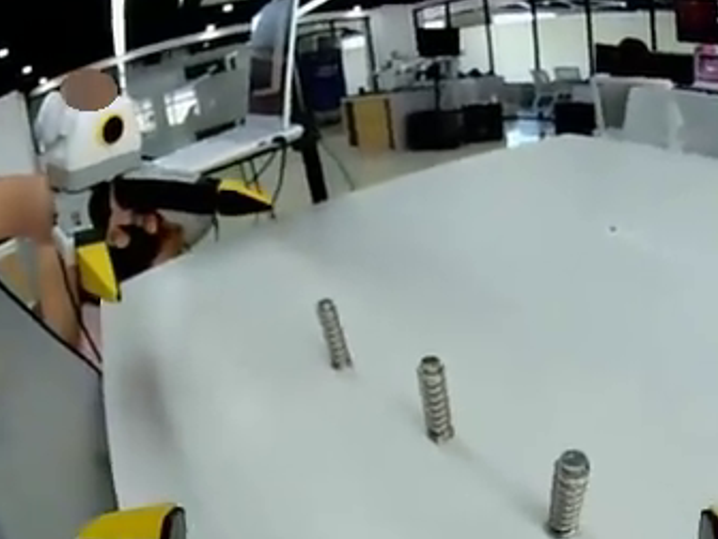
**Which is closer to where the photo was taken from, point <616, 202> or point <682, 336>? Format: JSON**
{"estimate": "point <682, 336>"}

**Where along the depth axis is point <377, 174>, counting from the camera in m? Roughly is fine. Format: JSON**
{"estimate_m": 4.2}

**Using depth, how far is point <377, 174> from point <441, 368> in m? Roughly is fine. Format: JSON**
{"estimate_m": 4.0}

